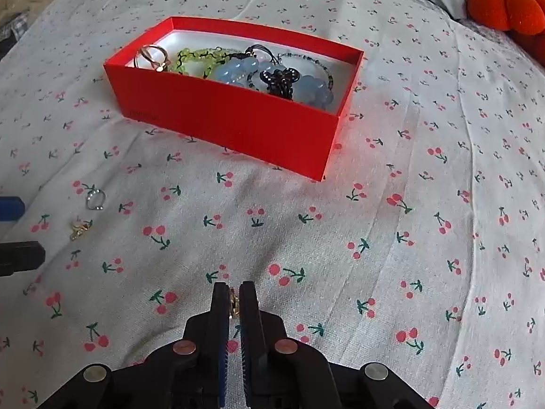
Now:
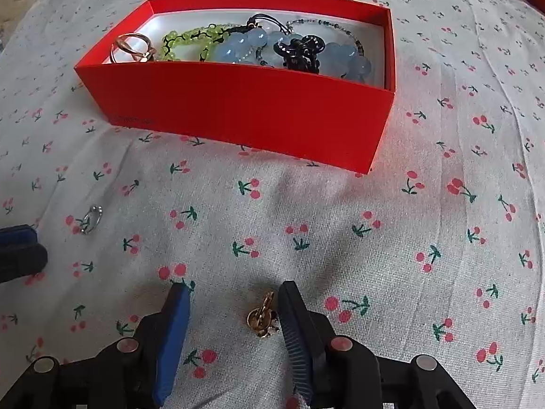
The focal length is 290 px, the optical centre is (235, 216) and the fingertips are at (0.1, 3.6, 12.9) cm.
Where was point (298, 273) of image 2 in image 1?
[250, 244]
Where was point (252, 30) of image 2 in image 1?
[248, 58]
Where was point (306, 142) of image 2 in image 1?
[273, 151]
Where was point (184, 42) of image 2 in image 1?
[194, 58]
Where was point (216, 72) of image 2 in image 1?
[213, 89]
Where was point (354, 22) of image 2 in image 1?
[332, 60]
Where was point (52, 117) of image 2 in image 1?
[74, 101]
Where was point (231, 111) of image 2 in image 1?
[220, 119]
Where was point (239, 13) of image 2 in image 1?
[242, 41]
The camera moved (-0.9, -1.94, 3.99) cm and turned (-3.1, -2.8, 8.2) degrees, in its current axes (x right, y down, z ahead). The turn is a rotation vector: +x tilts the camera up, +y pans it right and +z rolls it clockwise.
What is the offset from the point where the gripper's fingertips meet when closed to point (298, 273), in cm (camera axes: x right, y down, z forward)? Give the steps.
Match in image 1: (250, 244)
Lens distortion: small
Corrected for the turn = (250, 244) rotated by (3.1, 2.8, -8.2) degrees = (267, 225)
Disparity in y = 225 − 273 = -48 px
Pixels from centre = 225 − 216 = 9 px
Depth = (focal length × move down − pixels from centre × move ahead) / disparity = (290 × (-1.94) − 9 × 3.99) / (-48) = (-562.6 − 35.91) / (-48) = -598.51 / (-48) = 12.5 cm
Right of the camera = (x − centre x) × depth / focal length = (298 − 235) × 12.5 / 290 = 2.7 cm
Down from the camera = (y − centre y) × depth / focal length = (273 − 216) × 12.5 / 290 = 2.5 cm
Offset = (right, down, depth) − fingertips = (2.7, 2.5, 12.5) − (0.1, 3.6, 12.9) = (2.6, -1.1, -0.4) cm
Would closing now pinch that exact spot? maybe
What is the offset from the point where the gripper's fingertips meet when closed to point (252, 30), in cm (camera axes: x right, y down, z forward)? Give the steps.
Match in image 1: (248, 58)
Lens distortion: too large to triangulate
Depth by eye ≈ 14.0 cm
Right of the camera ≈ 1.0 cm
Down from the camera ≈ -10.6 cm
Offset = (right, down, depth) − fingertips = (1.0, -10.6, 14.0) − (0.1, 3.6, 12.9) = (0.9, -14.2, 1.1) cm
Would closing now pinch that exact spot? no
